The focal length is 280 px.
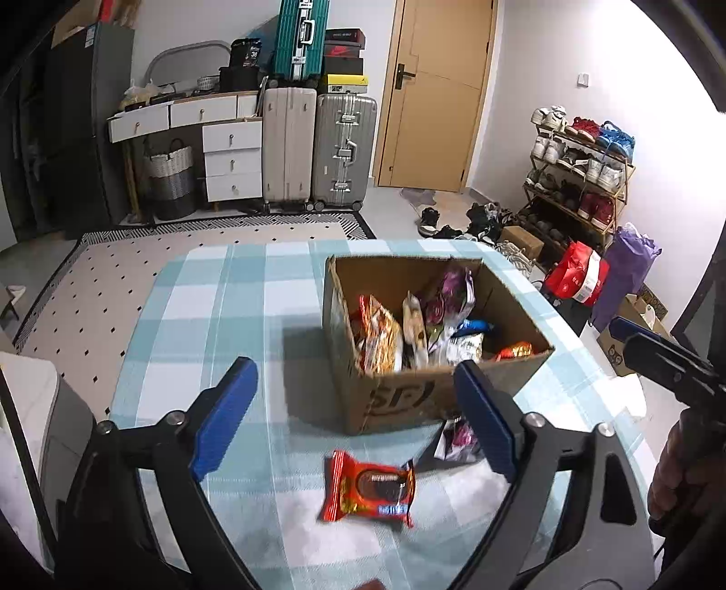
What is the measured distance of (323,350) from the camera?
1.314 ft

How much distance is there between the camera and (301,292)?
19.46 inches

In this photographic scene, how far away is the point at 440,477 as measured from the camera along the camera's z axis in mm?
261

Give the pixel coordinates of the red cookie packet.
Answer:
(370,489)

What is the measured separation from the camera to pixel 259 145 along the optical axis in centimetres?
158.6

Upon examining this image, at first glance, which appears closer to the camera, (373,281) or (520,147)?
(373,281)

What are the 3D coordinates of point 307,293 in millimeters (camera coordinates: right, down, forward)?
(-86, 14, 494)

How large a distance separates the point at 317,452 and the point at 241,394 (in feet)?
0.793

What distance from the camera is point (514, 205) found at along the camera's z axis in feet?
7.074

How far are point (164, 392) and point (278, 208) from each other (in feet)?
5.893

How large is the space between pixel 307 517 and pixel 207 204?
2.137m

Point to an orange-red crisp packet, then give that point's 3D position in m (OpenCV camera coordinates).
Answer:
(379,336), at (0.024, 0.051, 0.282)

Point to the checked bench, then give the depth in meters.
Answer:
[218,317], 0.418 meters

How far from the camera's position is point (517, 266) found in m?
1.501

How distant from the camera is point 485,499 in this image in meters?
0.234

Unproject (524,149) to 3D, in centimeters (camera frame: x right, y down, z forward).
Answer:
(147.6, -119.1, 190.2)

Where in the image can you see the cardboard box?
(435, 363)

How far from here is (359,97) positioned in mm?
1558

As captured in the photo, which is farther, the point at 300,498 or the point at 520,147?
the point at 520,147

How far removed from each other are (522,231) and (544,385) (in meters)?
1.686

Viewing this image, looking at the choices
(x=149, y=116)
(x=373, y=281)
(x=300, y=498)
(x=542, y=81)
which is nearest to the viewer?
(x=300, y=498)
